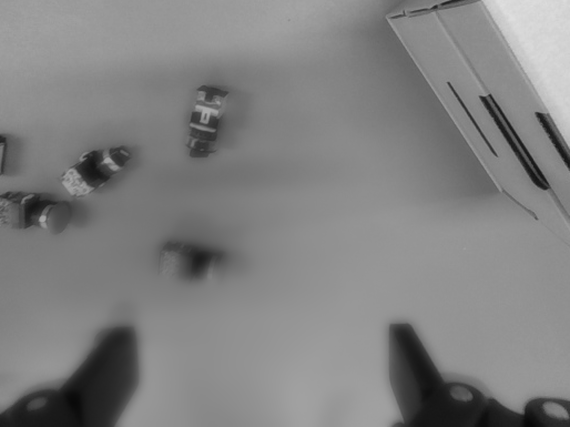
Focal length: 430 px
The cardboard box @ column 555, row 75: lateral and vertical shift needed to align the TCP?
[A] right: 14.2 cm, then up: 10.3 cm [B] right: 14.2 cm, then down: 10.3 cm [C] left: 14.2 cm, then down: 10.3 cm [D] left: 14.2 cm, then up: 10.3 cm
[A] right: 14.2 cm, then up: 10.3 cm
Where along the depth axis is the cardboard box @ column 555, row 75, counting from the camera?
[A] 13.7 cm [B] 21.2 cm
[B] 21.2 cm
